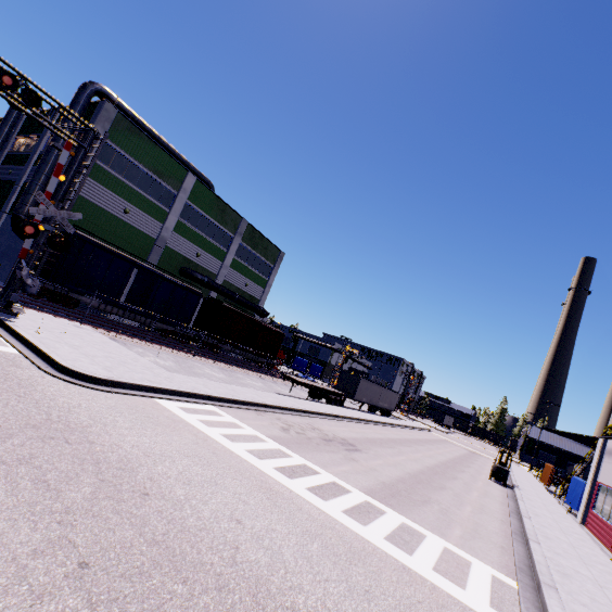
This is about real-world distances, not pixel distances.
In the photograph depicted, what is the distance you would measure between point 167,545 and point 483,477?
83.5 feet

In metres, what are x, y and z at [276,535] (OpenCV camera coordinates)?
(-0.50, 3.89, 5.71)

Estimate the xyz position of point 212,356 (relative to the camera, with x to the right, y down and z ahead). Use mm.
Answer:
(-8398, 4620, 30942)

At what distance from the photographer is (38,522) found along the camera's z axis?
3983mm

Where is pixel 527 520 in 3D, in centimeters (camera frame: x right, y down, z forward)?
(894, 868, 1362)

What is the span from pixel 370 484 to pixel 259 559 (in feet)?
23.2

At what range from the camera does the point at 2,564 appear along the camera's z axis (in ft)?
10.7

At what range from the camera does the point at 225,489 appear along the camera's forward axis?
6.66m

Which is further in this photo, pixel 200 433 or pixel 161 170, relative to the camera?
pixel 161 170

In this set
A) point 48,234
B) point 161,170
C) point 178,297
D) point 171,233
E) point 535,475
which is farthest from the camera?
point 535,475

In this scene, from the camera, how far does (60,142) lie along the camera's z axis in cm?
2492

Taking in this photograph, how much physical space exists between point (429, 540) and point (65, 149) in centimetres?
1909

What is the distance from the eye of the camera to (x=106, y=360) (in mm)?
12747

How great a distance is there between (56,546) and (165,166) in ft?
105

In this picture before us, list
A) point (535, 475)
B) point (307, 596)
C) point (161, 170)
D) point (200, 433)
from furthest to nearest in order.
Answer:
1. point (535, 475)
2. point (161, 170)
3. point (200, 433)
4. point (307, 596)

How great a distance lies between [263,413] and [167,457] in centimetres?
882

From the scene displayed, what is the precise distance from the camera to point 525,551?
1005 centimetres

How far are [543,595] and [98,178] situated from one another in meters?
32.5

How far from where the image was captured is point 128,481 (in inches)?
222

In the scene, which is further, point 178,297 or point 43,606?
point 178,297

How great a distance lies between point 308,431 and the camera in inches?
623

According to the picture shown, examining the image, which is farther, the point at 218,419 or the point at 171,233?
the point at 171,233

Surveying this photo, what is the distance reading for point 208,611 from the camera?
11.9 feet
